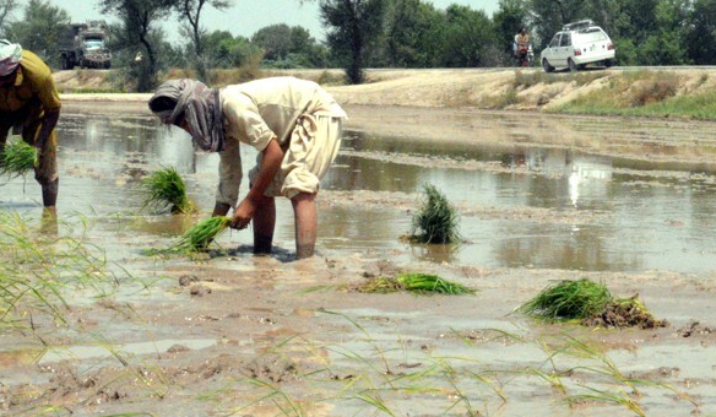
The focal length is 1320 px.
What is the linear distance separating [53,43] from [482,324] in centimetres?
7457

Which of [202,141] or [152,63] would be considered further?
[152,63]

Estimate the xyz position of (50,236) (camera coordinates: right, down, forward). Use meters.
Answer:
(-2.18, 0.19, 9.60)

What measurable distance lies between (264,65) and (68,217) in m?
54.0

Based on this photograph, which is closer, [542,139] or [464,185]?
[464,185]

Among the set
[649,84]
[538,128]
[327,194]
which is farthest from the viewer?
[649,84]

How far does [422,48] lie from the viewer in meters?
62.0

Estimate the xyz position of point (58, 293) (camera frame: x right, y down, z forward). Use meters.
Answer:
(-1.47, 0.41, 6.66)

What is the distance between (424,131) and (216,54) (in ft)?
145

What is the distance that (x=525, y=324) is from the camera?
6.59 meters

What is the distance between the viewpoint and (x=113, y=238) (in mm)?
9808

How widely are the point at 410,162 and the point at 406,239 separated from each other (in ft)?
29.8

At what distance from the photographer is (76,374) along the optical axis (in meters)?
5.38

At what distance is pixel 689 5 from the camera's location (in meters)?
66.7

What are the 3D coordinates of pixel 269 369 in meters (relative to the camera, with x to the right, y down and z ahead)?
(-0.35, 0.64, 5.36)

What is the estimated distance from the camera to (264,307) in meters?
6.94

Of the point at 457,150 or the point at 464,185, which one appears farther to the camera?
the point at 457,150

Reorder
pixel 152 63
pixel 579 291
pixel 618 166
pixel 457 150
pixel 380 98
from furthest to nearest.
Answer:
pixel 152 63 > pixel 380 98 > pixel 457 150 > pixel 618 166 > pixel 579 291

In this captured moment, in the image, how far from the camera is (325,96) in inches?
353

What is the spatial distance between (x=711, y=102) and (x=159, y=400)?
29322 millimetres

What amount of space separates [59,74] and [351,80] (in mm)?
21696

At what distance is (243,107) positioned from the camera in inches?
324

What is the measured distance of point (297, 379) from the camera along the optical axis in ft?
17.4
